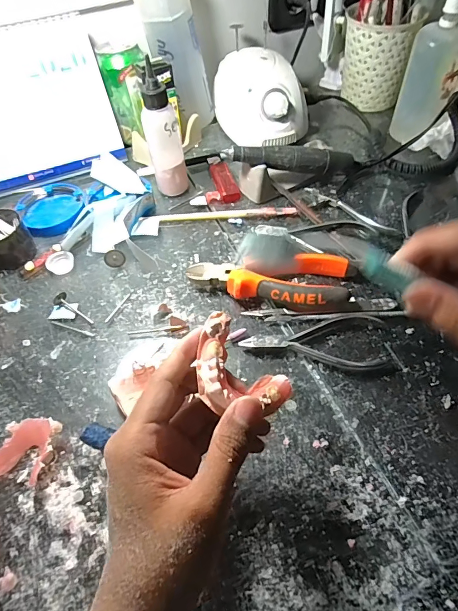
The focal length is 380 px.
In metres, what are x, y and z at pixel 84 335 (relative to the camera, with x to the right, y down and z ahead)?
(-0.133, 0.027, 0.351)

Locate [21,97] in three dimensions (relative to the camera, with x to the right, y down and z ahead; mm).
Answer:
(-235, -235, 434)

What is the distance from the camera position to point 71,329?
0.356 meters

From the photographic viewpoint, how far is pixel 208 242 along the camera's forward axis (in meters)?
0.414

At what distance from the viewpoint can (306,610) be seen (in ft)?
0.738

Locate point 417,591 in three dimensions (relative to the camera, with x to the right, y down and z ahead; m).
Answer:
(0.112, 0.169, 0.227)

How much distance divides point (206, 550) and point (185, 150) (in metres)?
0.472

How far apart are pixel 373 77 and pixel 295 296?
1.215 feet

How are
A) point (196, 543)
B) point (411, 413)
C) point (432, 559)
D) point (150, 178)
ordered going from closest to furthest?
1. point (196, 543)
2. point (432, 559)
3. point (411, 413)
4. point (150, 178)

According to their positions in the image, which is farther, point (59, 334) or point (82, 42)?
point (82, 42)

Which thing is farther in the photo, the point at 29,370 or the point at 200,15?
the point at 200,15

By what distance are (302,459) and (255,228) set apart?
240 mm

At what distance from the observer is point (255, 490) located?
265mm

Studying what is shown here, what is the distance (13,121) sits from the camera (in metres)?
0.443

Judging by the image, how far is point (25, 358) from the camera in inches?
13.39

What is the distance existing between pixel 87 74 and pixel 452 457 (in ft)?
1.732

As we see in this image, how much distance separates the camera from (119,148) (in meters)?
0.496

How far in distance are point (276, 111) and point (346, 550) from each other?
456 millimetres

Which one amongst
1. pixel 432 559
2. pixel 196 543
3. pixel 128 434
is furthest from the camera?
pixel 432 559

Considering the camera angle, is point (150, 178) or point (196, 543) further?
point (150, 178)

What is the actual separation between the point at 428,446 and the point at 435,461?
0.011 m

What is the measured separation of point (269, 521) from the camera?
25.3cm

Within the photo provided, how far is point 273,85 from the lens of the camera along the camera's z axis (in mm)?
473
